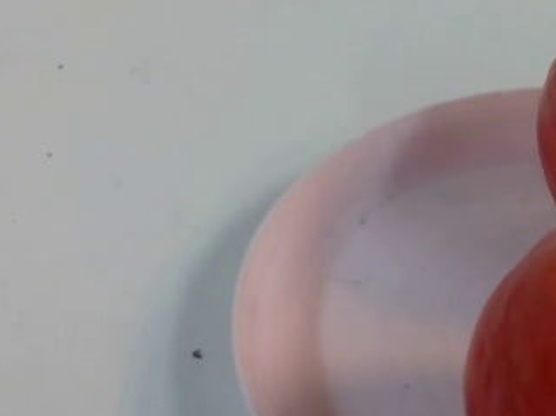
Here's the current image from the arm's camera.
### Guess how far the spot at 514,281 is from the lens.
204 millimetres

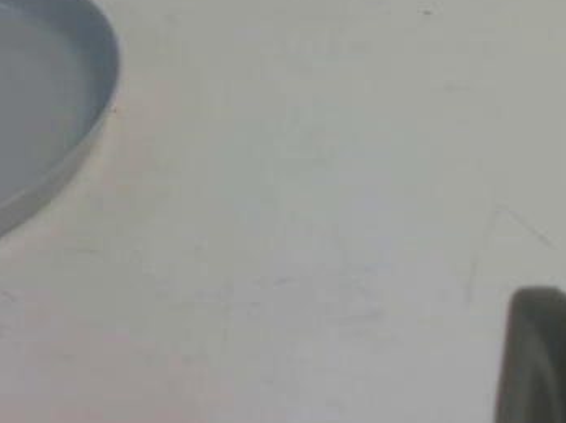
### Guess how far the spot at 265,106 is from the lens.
377 millimetres

